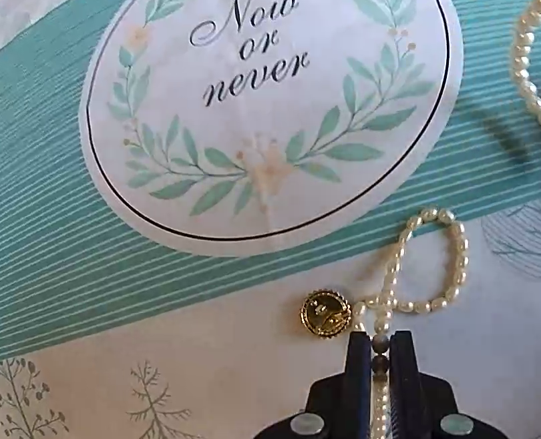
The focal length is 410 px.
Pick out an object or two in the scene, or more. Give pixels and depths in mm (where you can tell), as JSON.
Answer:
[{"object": "round gold pendant", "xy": [326, 314], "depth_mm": 156}, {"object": "pearl necklace", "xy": [428, 257]}]

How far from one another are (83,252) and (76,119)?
0.251 feet

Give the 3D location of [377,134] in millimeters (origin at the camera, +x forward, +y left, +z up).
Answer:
(167, -44, 36)

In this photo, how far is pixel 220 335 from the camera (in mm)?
169

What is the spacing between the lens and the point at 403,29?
0.571 ft

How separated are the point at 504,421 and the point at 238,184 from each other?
0.151 meters

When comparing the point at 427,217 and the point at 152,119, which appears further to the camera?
the point at 152,119

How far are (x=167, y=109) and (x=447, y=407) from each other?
0.179m

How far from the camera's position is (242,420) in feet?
0.525

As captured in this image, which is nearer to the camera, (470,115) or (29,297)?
(470,115)

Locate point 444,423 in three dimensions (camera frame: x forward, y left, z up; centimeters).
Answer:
(7.1, -3.4, -4.2)

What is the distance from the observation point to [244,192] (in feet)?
0.583

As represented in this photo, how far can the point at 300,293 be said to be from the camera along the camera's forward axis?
0.535ft

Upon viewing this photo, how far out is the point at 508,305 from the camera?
14.0cm

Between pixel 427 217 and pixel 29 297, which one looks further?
pixel 29 297

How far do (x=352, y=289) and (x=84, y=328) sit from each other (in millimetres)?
135

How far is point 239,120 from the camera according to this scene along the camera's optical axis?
0.608 feet

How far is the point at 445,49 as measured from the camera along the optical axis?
167 mm
